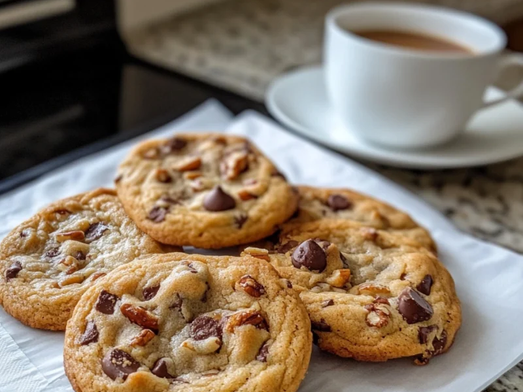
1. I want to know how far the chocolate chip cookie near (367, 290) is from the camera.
32.0 centimeters
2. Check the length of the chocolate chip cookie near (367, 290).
7.8 centimeters
